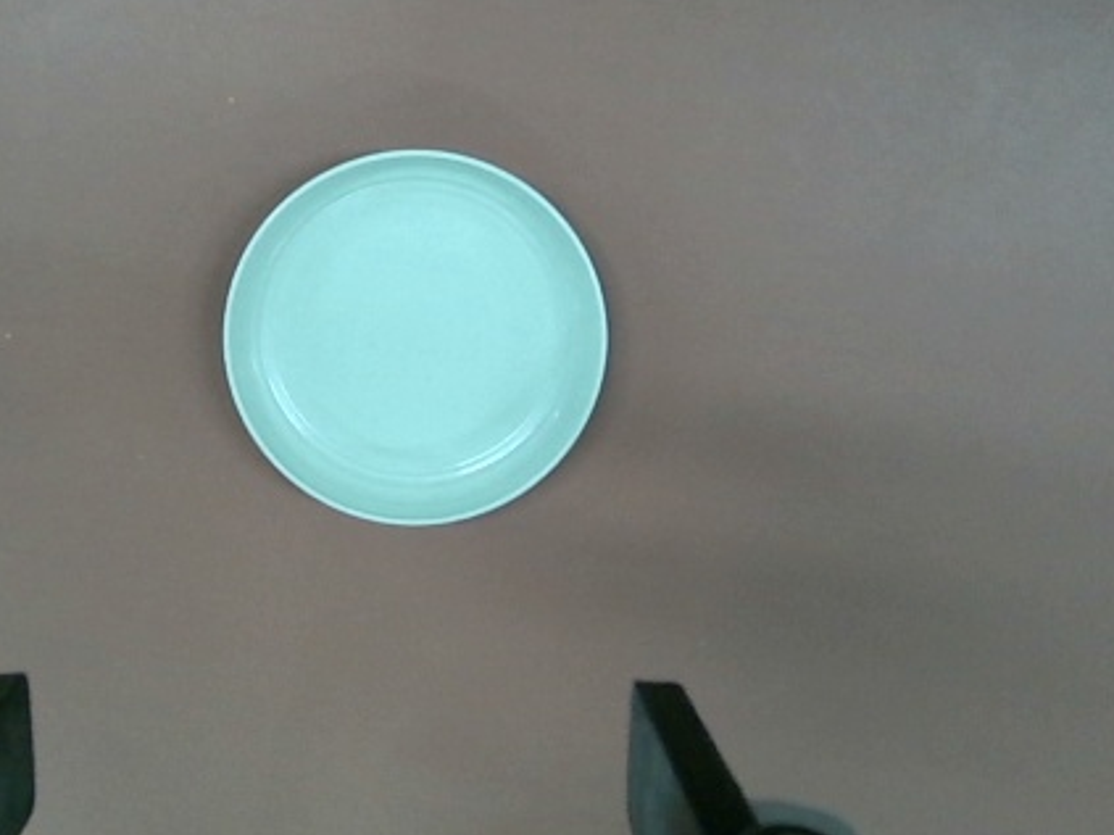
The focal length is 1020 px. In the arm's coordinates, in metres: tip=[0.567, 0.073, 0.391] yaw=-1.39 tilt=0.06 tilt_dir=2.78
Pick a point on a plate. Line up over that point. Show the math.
Plate: at (414, 314)
Where the gripper would land: (402, 323)
Error right in the picture ≈ 0.006 m
Error up in the picture ≈ 0.005 m
Picture right, in the arm's axes = (cos(yaw), sin(yaw)) = (cos(-1.39), sin(-1.39)) = (0.180, -0.984)
Picture up, in the arm's axes = (-sin(yaw), cos(yaw)) = (0.984, 0.180)
Move = error right · picture right + error up · picture up = 0.006 · (0.180, -0.984) + 0.005 · (0.984, 0.180) = (0.006, -0.005) m
Target = tip + move = (0.567, 0.073) + (0.006, -0.005) = (0.573, 0.068) m
Distance to move = √(0.006² + (-0.005)²) = 0.008 m
Lined up before the move (within 0.02 m)? 0.008 < 0.02, so yes
